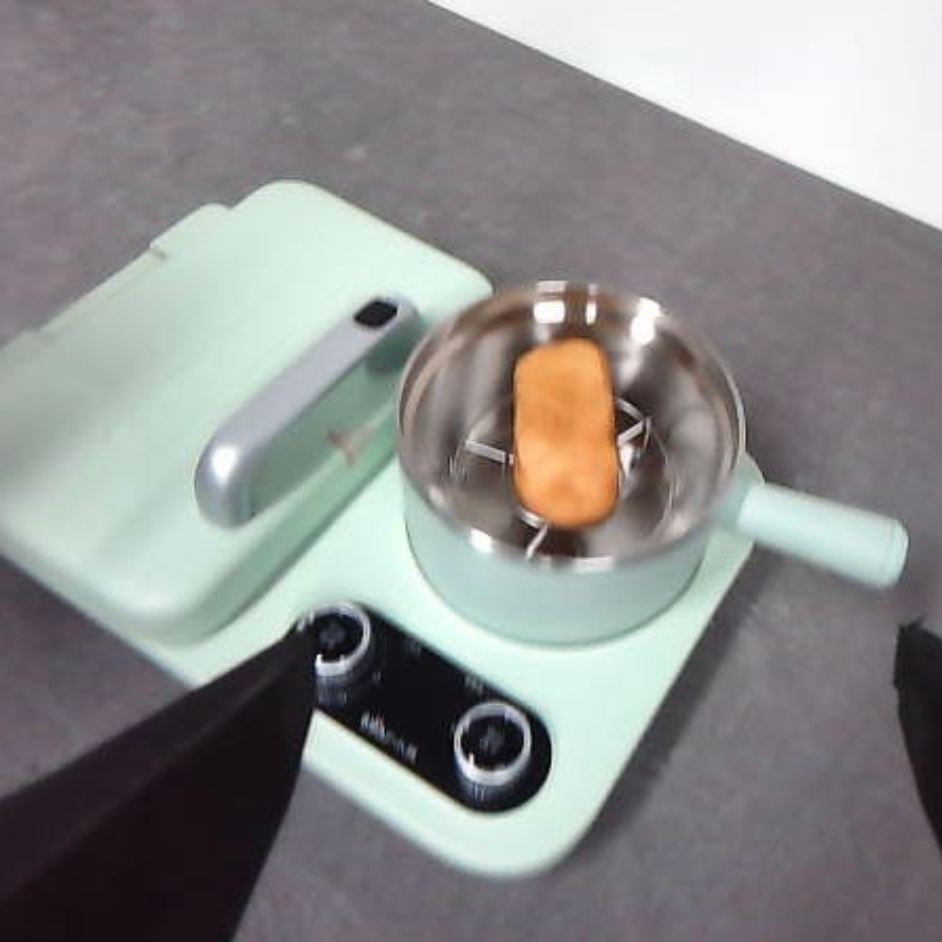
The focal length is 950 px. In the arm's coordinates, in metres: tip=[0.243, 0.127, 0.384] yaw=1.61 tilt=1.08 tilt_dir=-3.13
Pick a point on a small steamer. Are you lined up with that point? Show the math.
Small steamer: at (649, 431)
Going straight down, the gripper lands: below the image
Offset right in the image ≈ 0.036 m
Offset up in the image ≈ 0.254 m
Image right, in the arm's axes = (cos(yaw), sin(yaw)) = (cos(1.61), sin(1.61)) = (-0.039, 0.999)
Image up, in the arm's axes = (-sin(yaw), cos(yaw)) = (-0.999, -0.039)
Move = offset right · image right + offset up · image up = 0.036 · (-0.039, 0.999) + 0.254 · (-0.999, -0.039) = (-0.255, 0.026) m
Goal = tip + move = (0.243, 0.127) + (-0.255, 0.026) = (-0.012, 0.153) m
Length of the move = √((-0.255)² + 0.026²) = 0.256 m
Lined up (within 0.02 m)? 0.256 ≥ 0.02, so no
